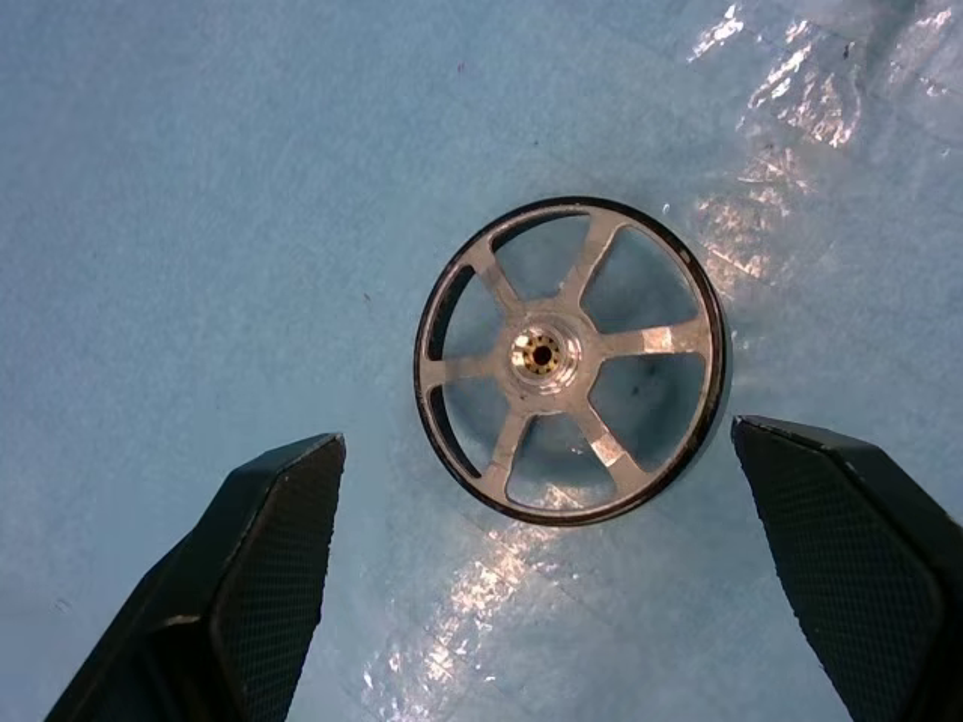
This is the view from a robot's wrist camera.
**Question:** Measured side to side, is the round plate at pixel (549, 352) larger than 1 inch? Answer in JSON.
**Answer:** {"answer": true}

